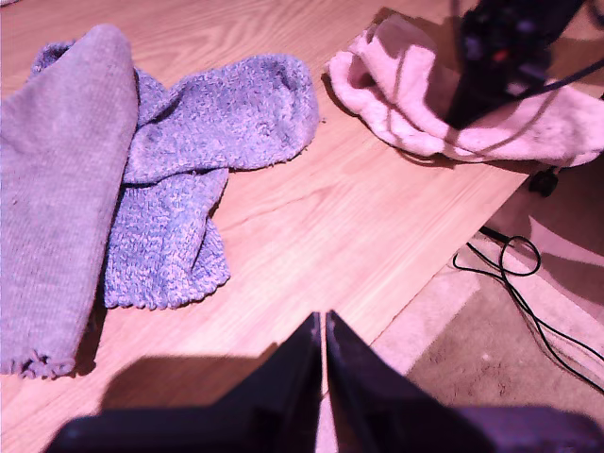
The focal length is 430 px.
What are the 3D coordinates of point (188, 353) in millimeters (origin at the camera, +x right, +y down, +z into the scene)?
(-67, 68, 238)

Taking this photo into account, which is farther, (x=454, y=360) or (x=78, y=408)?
(x=454, y=360)

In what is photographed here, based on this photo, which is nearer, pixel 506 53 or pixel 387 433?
pixel 387 433

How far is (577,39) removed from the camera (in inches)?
18.37

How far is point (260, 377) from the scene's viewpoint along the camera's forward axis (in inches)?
3.58

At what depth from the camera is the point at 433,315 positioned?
1117 millimetres

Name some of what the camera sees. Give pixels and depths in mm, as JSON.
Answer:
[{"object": "speckled blue-purple knit socks", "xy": [209, 152], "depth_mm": 292}]

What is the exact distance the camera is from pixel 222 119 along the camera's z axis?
0.317 m

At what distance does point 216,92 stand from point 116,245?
13.6cm

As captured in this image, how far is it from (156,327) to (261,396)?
0.180 metres

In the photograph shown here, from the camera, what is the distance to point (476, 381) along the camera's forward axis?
3.391 feet

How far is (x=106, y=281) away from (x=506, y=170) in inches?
11.97

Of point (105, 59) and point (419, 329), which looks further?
point (419, 329)

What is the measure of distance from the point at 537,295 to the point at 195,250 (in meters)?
1.186

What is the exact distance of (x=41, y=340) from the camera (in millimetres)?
192

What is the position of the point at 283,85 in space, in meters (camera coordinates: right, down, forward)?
(-0.019, -0.109, 0.318)

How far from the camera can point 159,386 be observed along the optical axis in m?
0.227

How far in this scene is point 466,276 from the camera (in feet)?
3.911
